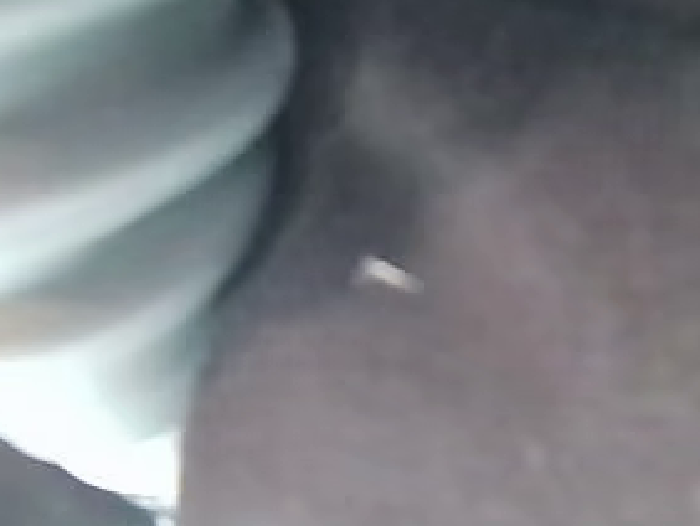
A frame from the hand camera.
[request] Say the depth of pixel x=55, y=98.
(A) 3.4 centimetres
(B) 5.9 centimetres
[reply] (B) 5.9 centimetres
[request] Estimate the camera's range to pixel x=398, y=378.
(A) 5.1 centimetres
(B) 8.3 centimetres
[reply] (B) 8.3 centimetres
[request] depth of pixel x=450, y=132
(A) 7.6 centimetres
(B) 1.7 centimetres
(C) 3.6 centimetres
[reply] (A) 7.6 centimetres
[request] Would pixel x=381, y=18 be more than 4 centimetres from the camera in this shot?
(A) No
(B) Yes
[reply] (B) Yes
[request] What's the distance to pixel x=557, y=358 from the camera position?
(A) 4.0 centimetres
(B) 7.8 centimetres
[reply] (B) 7.8 centimetres
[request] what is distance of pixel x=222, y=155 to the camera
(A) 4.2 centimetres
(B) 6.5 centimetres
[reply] (B) 6.5 centimetres
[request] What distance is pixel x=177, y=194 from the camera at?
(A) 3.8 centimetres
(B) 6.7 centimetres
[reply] (B) 6.7 centimetres
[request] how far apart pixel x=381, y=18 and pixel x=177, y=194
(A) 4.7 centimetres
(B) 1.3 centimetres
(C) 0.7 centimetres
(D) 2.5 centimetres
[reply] (D) 2.5 centimetres
